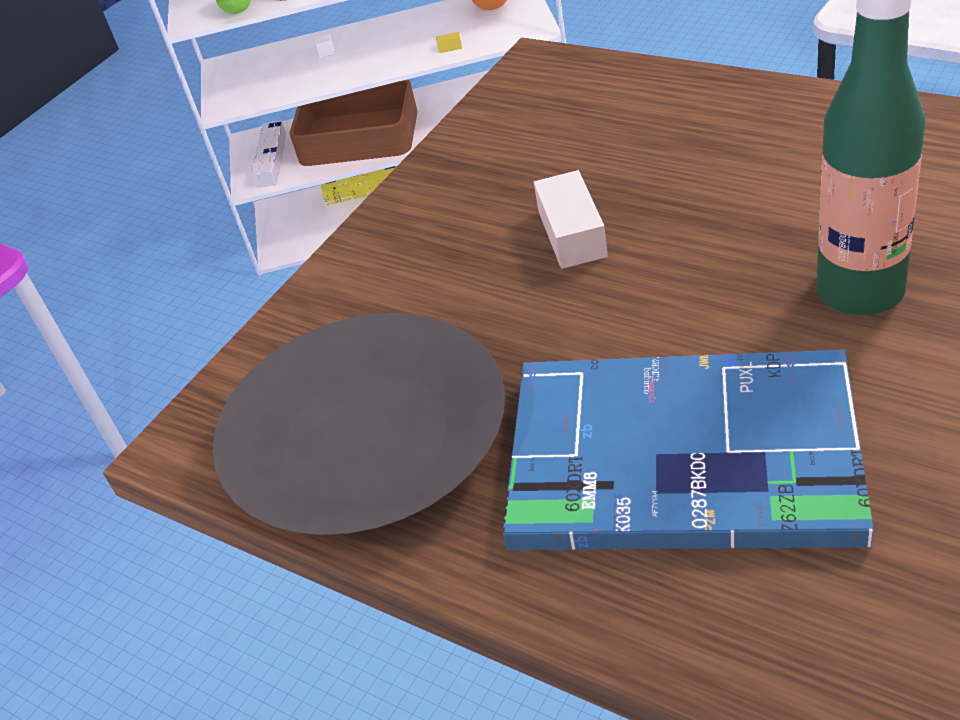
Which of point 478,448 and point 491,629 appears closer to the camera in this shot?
point 491,629

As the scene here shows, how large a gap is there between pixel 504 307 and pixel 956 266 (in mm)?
322

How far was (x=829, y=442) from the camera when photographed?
68.8 cm

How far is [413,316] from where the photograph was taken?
82.3 centimetres

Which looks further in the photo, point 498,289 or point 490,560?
point 498,289

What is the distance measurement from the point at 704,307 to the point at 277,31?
2.614m

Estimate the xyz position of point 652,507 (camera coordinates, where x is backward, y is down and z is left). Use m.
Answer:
(-0.676, 0.087, -0.102)

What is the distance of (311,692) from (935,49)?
1.345 meters

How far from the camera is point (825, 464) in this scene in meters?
0.677

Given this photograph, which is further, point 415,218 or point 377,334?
point 415,218

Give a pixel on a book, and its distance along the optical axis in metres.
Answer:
(688,454), 0.700 metres

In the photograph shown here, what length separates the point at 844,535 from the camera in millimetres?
645

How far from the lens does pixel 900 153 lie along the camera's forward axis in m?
0.692

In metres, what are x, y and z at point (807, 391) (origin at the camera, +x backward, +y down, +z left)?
(-0.720, 0.020, -0.207)

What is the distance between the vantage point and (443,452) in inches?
29.51

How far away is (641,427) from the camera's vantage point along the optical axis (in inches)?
28.42

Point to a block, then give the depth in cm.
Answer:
[570,219], 86.4 cm

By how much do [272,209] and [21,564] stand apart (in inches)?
38.02

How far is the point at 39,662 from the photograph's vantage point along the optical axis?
69.55 inches
